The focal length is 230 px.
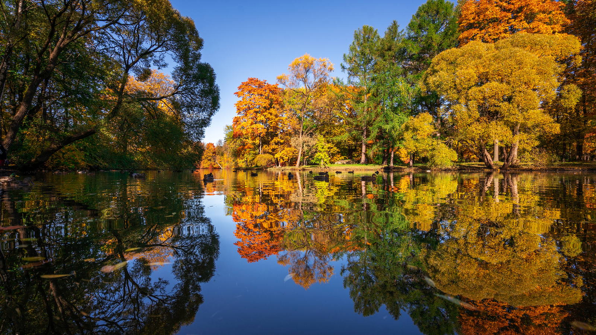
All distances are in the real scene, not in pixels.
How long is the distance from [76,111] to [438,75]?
27.3 m

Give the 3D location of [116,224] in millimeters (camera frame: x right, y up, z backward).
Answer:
(-2930, -917, -3703)

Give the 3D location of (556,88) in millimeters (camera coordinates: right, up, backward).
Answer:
(23532, 7200, -20875)

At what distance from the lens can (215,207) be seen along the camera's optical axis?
573cm

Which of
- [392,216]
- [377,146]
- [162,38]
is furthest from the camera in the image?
[377,146]

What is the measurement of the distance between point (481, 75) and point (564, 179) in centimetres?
1171

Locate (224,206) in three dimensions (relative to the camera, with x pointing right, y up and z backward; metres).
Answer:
(-1.88, -0.99, -5.88)

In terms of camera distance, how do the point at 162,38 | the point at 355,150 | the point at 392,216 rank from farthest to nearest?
1. the point at 355,150
2. the point at 162,38
3. the point at 392,216

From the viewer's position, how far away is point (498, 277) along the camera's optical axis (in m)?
2.01

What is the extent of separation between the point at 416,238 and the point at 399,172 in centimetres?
2260

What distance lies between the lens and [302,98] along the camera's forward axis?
31.9 metres

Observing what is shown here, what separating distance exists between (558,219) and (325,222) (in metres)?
4.01

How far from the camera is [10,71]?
1006cm

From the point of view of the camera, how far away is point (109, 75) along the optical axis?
40.2ft

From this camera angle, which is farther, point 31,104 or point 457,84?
point 457,84

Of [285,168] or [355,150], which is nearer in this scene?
[285,168]

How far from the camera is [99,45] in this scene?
12203mm

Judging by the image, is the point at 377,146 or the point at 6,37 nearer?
the point at 6,37

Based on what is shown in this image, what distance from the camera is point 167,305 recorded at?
5.53 feet

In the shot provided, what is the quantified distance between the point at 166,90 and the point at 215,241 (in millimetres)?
17230

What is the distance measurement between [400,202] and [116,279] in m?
5.70

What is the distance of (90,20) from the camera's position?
1037 centimetres

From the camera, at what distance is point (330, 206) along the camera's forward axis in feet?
17.7
